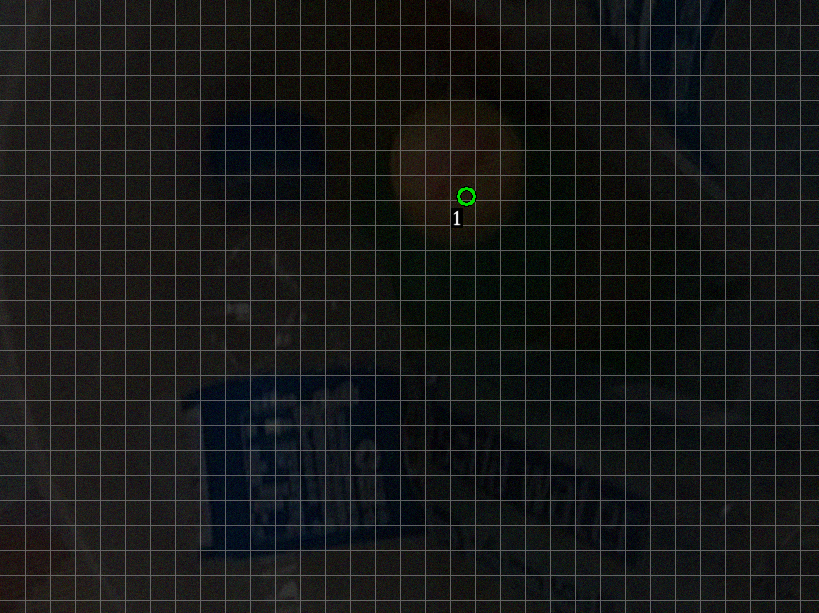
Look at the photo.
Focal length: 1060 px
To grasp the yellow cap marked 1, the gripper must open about 3.0 cm.
